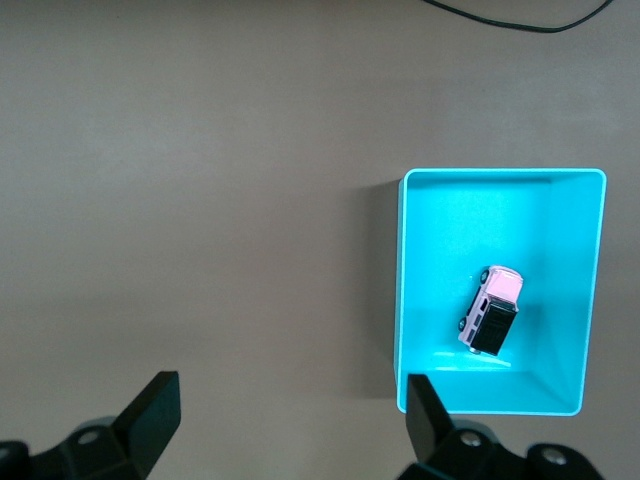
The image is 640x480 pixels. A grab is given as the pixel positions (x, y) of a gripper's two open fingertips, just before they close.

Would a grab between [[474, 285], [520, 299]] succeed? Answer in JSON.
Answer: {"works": true}

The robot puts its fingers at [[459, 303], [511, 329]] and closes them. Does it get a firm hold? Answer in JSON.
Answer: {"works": true}

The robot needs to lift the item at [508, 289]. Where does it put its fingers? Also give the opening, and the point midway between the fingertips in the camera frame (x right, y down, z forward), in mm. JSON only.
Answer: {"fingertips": [[460, 310], [519, 304]], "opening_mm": 86, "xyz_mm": [242, 95, 558]}

